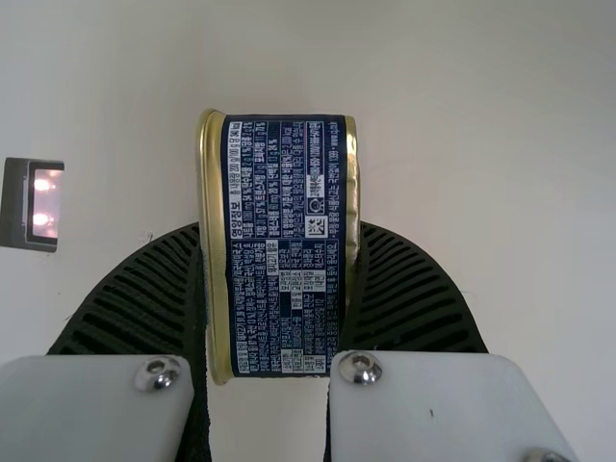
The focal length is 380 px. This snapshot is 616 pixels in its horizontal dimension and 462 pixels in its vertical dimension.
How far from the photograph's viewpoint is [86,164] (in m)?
0.241

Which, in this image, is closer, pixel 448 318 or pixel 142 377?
pixel 142 377

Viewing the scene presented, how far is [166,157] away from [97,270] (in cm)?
8.5

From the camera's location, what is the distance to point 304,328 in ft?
0.382

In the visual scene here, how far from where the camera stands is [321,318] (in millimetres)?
116

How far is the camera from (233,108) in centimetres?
22.1

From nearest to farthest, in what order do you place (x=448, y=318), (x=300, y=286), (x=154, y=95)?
1. (x=448, y=318)
2. (x=300, y=286)
3. (x=154, y=95)

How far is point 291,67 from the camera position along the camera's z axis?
0.707ft

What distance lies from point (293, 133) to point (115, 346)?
7.1 cm

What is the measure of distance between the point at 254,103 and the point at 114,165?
9.9 cm

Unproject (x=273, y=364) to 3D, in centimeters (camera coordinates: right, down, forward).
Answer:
(-1.1, 4.4, 11.9)

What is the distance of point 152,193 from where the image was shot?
0.756 feet

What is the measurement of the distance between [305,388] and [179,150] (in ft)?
0.518

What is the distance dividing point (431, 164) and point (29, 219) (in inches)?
10.17

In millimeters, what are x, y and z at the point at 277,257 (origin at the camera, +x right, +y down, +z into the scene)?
(-9, 10, 113)

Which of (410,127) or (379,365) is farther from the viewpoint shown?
(410,127)

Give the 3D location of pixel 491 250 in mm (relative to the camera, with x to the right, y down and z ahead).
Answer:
(95, 13, 193)

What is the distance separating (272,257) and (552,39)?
0.188 meters

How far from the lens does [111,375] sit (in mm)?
65

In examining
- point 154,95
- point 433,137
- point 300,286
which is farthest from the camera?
point 154,95

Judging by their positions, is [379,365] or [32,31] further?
[32,31]

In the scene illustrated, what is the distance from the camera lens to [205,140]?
11.0 cm

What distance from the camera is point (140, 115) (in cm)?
23.4
